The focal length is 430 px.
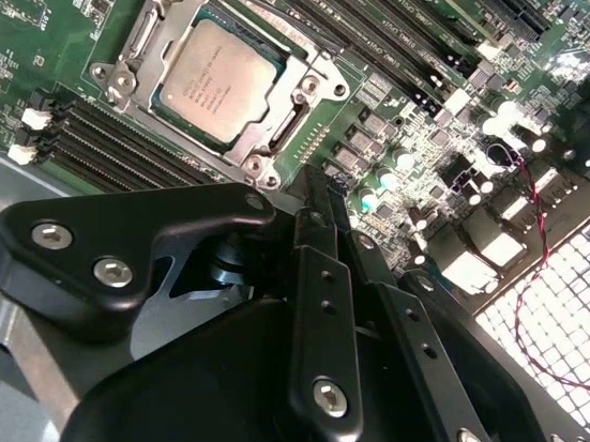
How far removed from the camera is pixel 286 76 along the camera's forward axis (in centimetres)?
18.4

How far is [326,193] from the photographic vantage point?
14.0cm

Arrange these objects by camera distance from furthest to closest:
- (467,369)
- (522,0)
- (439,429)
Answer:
(522,0) > (467,369) > (439,429)

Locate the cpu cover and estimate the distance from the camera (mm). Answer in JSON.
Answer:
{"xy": [306, 77], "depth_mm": 185}

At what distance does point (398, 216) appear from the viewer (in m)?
0.226

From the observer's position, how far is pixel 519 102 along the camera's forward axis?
0.196m

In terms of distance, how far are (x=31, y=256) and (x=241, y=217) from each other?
0.156 ft

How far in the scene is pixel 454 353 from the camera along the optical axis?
0.101 metres

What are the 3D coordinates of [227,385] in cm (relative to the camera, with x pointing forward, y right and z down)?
(6.6, -1.0, 2.6)

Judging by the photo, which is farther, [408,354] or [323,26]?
[323,26]

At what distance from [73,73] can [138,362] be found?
6.78 inches

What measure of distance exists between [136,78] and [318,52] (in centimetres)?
8.1

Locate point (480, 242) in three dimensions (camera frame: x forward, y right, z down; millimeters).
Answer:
(208, 90, 10)

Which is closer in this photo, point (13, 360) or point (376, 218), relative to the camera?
point (13, 360)

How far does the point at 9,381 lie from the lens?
77mm

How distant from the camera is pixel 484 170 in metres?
0.212

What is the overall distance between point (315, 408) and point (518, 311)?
0.162 m

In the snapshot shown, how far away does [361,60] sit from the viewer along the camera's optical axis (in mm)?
186
